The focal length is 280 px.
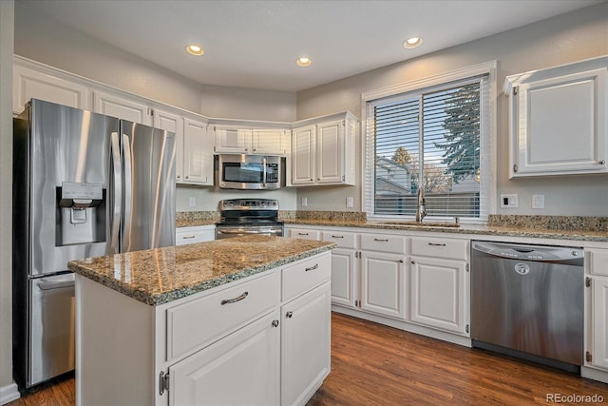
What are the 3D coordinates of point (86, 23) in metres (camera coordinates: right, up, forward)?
(-1.99, 1.64, 2.52)

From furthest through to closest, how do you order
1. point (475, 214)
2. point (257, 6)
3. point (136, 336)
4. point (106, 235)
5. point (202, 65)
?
point (202, 65) > point (475, 214) > point (257, 6) > point (106, 235) > point (136, 336)

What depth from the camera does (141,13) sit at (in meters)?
2.39

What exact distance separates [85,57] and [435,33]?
11.2ft

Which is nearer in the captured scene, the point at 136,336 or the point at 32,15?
the point at 136,336

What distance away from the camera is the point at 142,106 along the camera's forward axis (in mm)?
2828

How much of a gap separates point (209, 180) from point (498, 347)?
3378 mm

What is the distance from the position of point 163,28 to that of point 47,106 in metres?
1.41

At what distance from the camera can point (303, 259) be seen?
1443mm

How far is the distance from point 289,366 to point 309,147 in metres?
2.75

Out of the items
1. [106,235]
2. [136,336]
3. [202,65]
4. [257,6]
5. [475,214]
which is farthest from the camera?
[202,65]

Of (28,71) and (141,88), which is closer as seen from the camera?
(28,71)

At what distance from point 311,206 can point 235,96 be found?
6.32ft

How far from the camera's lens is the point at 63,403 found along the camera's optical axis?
1.60 metres

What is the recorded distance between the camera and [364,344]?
2.29 metres

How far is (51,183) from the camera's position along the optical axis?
1699 mm

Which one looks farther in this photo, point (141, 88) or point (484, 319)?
point (141, 88)

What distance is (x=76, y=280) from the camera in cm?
112

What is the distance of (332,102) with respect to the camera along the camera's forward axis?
3.78m

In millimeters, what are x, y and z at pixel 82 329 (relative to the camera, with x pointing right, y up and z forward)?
(-876, -499, 1087)

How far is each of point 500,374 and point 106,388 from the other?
7.54ft

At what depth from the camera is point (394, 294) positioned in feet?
8.42

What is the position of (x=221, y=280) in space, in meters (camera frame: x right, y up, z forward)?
(-0.29, -0.27, 0.96)
